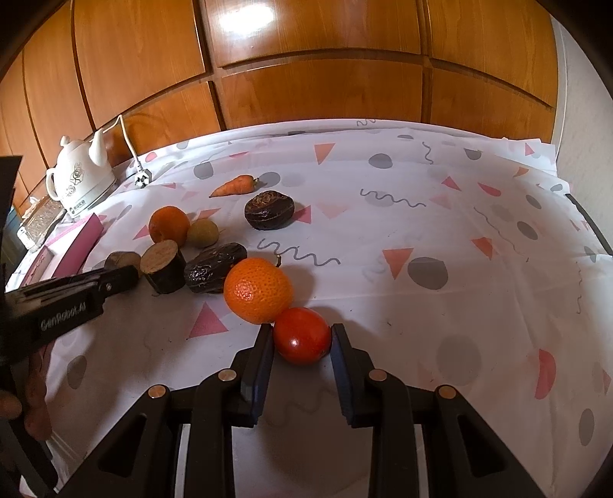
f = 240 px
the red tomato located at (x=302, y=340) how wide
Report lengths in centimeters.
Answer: 2.8 centimeters
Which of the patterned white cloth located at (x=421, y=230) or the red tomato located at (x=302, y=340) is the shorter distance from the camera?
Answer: The red tomato
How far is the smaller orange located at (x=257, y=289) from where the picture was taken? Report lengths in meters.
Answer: 0.117 meters
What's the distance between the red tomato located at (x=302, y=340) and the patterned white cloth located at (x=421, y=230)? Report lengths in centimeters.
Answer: 13.9 centimeters
